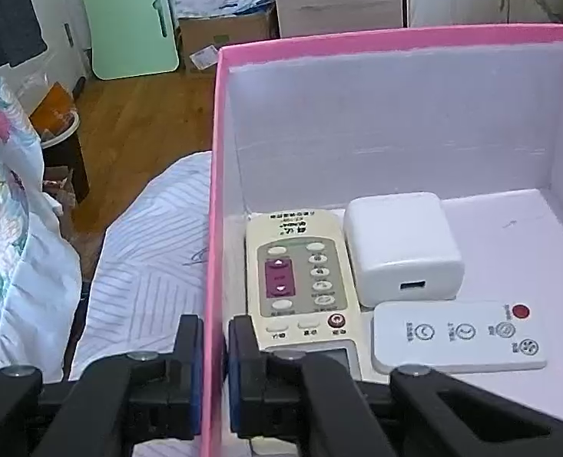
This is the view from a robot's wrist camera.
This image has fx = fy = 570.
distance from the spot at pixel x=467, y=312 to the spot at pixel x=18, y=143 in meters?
1.014
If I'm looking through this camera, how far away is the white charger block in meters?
0.266
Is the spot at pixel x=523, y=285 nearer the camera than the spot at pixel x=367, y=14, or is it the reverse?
spot at pixel x=523, y=285
